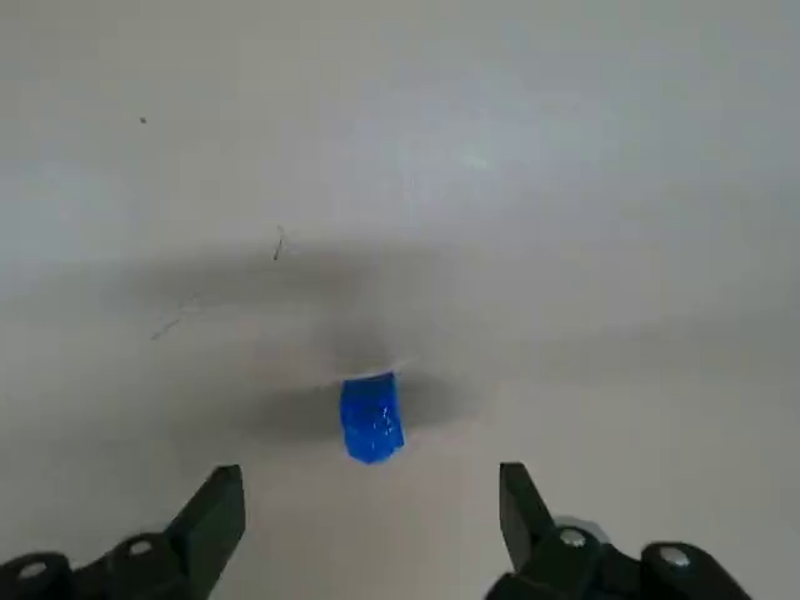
The lateral move that lines the hand up with the loose blue block is 0.3 inches to the left.
The z-distance from the camera to the loose blue block is 9.7 inches.
